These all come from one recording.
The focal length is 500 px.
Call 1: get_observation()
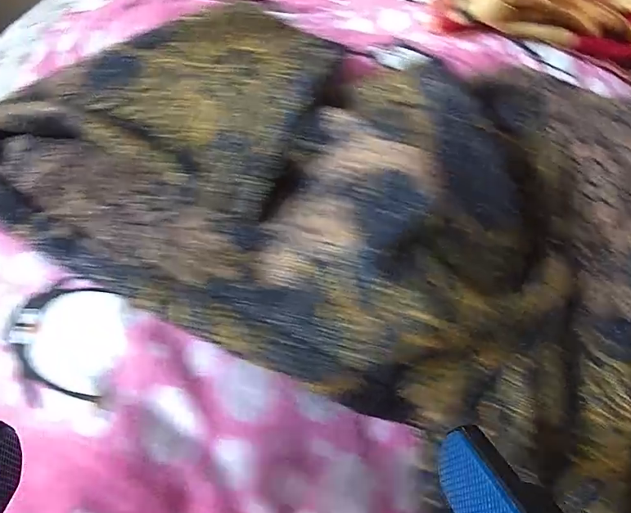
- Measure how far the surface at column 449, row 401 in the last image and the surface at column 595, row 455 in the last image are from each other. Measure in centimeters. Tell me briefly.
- Around 6.8 centimetres.
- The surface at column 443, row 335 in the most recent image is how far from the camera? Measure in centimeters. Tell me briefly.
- 14.9 centimetres from the camera.
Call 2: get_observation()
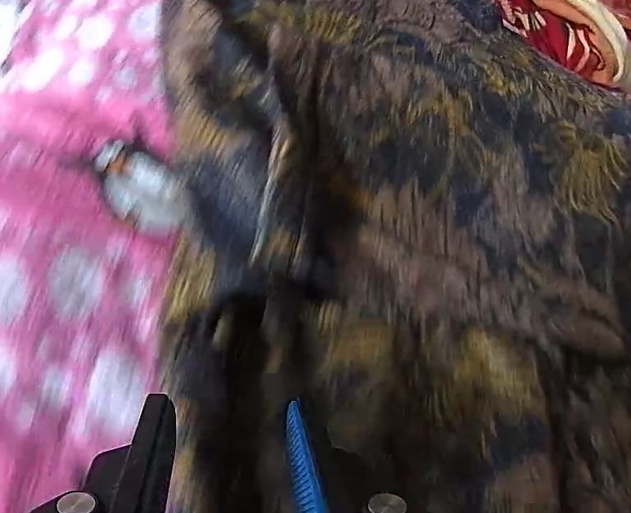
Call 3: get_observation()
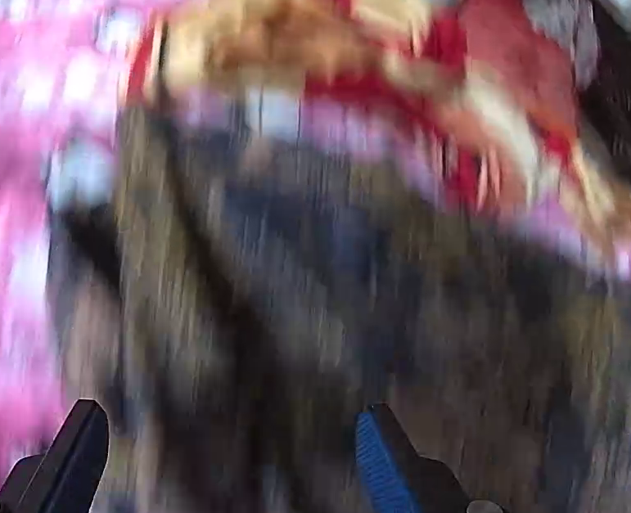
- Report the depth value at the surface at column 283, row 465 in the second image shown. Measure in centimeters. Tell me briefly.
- Estimated at 14.6 centimetres.
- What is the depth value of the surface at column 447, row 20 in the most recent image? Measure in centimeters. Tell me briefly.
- That's 34.6 centimetres.
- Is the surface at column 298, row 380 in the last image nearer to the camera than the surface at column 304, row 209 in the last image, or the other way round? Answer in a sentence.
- The nearer one is the surface at column 298, row 380 in the last image.
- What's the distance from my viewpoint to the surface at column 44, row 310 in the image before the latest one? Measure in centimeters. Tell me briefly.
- Estimated at 14.7 centimetres.
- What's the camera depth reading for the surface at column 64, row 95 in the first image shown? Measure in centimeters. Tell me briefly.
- I'd say 20.0 centimetres.
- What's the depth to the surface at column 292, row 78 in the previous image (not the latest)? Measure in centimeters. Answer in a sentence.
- The surface at column 292, row 78 in the previous image (not the latest) sits about 19.9 centimetres away.
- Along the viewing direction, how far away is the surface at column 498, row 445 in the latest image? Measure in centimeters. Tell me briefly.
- The depth is 26.0 centimetres.
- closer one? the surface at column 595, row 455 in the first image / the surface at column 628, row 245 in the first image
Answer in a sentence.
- The nearer one is the surface at column 595, row 455 in the first image.
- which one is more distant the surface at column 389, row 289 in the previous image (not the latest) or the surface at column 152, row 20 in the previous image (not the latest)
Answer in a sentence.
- The more distant is the surface at column 152, row 20 in the previous image (not the latest).
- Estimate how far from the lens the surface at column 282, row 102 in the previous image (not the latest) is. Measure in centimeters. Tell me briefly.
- About 19.1 centimetres from the camera.
